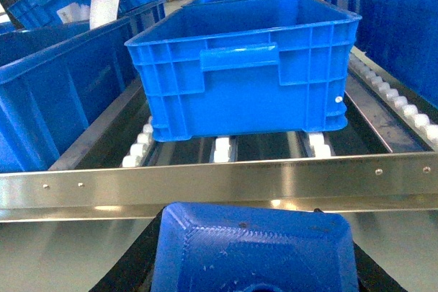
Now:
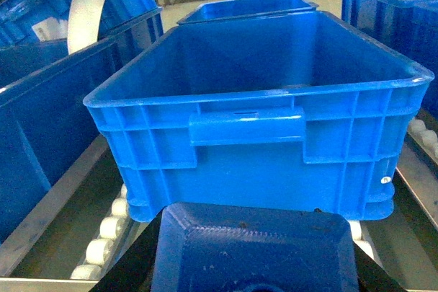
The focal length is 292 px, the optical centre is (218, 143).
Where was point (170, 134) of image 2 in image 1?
[186, 66]
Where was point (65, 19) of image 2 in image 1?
[86, 4]
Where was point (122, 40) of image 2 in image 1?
[134, 22]
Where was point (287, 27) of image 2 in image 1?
[274, 7]
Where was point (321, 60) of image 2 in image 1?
hidden
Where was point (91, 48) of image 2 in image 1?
[113, 23]
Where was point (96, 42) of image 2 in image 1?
[116, 19]
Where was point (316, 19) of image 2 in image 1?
out of view
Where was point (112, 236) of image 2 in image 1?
[139, 155]
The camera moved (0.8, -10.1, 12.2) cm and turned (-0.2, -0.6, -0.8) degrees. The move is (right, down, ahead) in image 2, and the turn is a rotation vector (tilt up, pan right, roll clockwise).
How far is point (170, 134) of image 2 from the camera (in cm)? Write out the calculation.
Same point in image 1: (186, 66)
Lens distortion: small
Without the rotation = (186, 66) rotated by (0.2, 0.6, 0.8) degrees = (190, 65)
Parallax in y = 65 - 134 = -69 px
Pixels from centre = 65 - 143 = -78 px
Depth = (focal length × move down - pixels from centre × move ahead) / parallax = (292 × (-10.1) - (-78) × 12.2) / (-69) = (-2949.2 - (-951.6)) / (-69) = -1997.6 / (-69) = 29.0 cm
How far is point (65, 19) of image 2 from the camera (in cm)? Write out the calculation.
Same point in image 1: (86, 4)
Lens distortion: small
Without the rotation = (86, 4) rotated by (0.2, 0.6, 0.8) degrees = (91, 2)
Parallax in x = 91 - 65 = 26 px
Pixels from centre = 91 - 218 = -127 px
Depth = (focal length × move right - pixels from centre × move ahead) / parallax = (292 × 0.8 - (-127) × 12.2) / 26 = (233.6 - (-1549.4)) / 26 = 1783 / 26 = 68.6 cm
